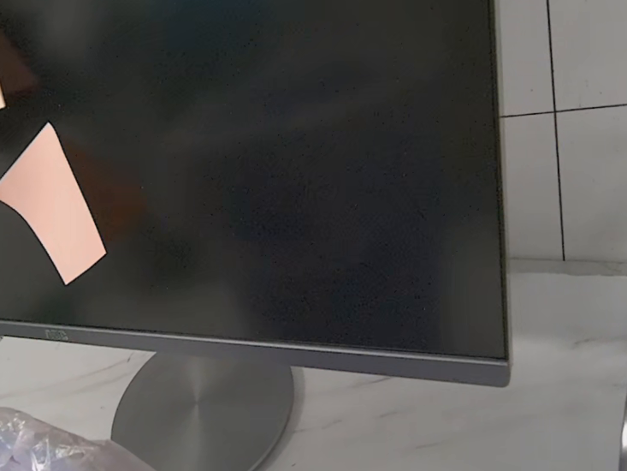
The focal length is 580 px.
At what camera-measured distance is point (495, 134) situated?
24.5cm

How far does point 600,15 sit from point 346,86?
296mm

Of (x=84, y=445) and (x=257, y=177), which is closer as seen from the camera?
(x=84, y=445)

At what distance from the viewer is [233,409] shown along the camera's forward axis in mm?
554

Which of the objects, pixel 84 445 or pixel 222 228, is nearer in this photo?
pixel 84 445

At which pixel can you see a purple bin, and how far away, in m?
(24,458), 0.219 m

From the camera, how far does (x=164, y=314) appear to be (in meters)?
0.36

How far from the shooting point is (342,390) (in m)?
0.55

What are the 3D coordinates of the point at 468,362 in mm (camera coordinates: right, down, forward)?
(74, 60, 309)

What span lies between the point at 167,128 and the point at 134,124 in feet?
0.06

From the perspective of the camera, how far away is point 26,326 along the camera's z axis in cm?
41.9

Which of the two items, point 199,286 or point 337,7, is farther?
point 199,286

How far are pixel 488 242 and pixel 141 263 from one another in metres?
0.20

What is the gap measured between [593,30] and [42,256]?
425mm

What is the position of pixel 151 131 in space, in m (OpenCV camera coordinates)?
(-0.085, -0.050, 0.290)

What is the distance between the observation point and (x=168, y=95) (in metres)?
0.28

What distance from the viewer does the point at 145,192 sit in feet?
1.02

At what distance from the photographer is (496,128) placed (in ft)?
0.80

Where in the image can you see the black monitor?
(245, 13)
